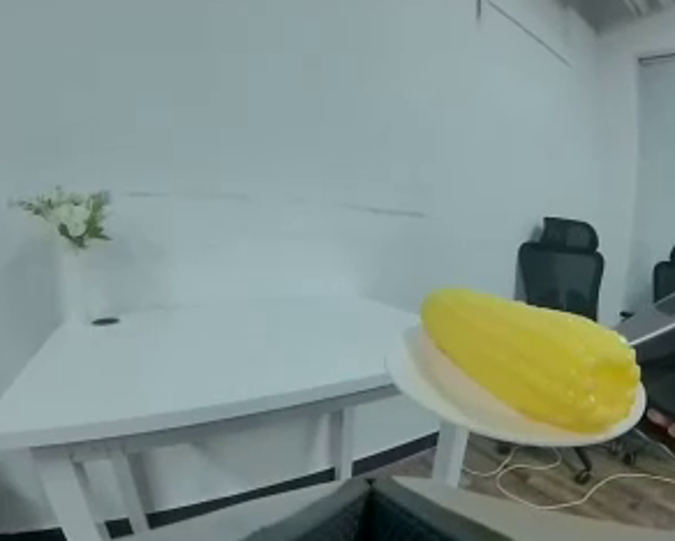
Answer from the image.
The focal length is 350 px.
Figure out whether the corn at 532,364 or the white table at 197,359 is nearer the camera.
the corn
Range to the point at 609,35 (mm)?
1944 millimeters
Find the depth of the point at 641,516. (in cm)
94.1 centimeters
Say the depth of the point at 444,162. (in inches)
55.4 inches
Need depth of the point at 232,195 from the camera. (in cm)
102.5 centimeters
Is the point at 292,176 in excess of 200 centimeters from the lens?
no
